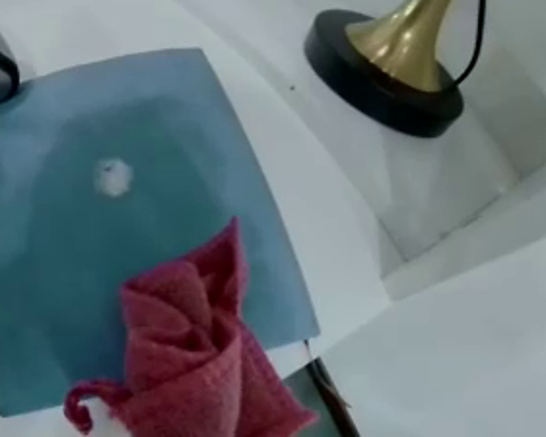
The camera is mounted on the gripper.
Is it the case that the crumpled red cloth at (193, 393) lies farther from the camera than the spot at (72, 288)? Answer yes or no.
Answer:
no
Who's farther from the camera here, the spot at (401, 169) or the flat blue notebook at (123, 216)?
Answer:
the spot at (401, 169)
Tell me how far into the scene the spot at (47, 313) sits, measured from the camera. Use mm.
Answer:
96 mm
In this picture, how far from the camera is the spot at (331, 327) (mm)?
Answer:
141 mm
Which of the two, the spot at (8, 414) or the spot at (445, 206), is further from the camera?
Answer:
the spot at (445, 206)
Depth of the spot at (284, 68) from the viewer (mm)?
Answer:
219 mm
